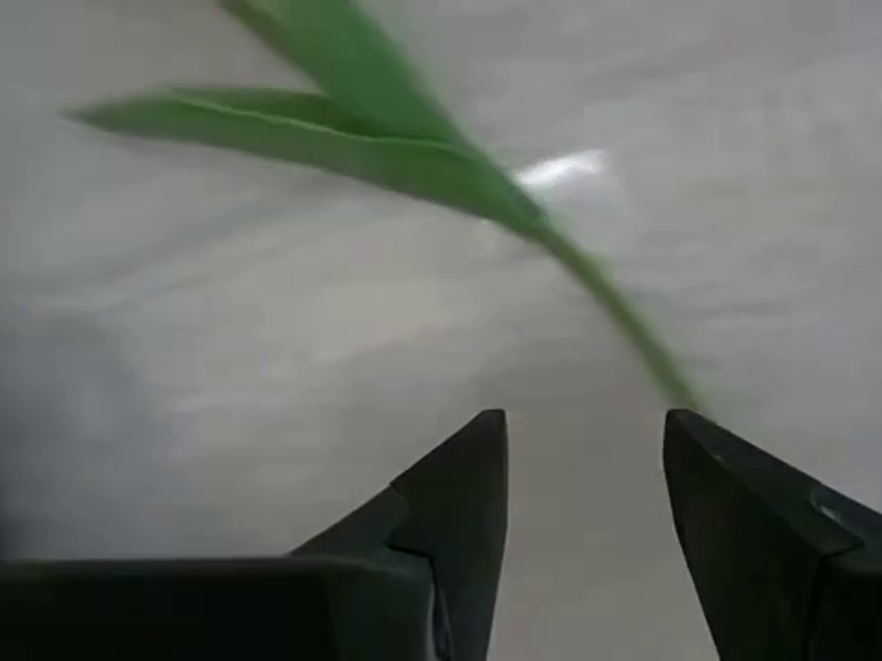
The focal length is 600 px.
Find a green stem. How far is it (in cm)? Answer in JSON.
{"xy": [581, 265], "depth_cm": 14.7}
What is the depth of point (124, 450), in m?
0.148
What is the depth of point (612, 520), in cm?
15.1
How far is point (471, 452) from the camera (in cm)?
8.7
